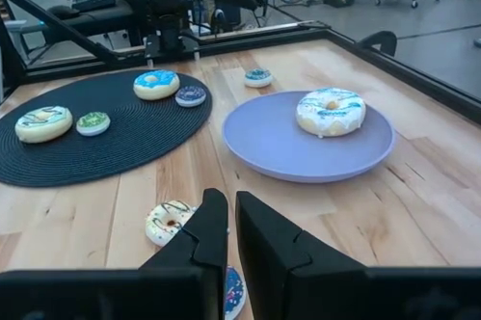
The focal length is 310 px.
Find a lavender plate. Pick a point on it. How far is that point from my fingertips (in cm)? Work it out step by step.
Where the fingertips would meet: pixel (230, 203), depth ≈ 10.9 cm
Lavender plate: pixel (288, 154), depth ≈ 36.6 cm
Ahead = object depth - fingertip depth = 36.6 - 10.9 = 25.7 cm
Right of the fingertips ≈ 9.2 cm
Down from the fingertips ≈ -1.3 cm
Straight-line distance = √(ahead² + right² + down²) = √(25.7² + 9.2² + (-1.3)²) = 27.3 cm
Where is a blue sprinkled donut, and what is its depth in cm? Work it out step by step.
Position in the image: (157, 83)
Opposite edges: (134, 85), (178, 85)
Apparent span = 178 - 134 = 44 px
Physical span ≈ 7.8 cm
Depth = focal length × physical span / apparent span = 310 × 7.8 / 44 = 55.0 cm
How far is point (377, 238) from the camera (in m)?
0.263
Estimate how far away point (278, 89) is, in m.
0.533
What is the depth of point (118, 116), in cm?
51.0
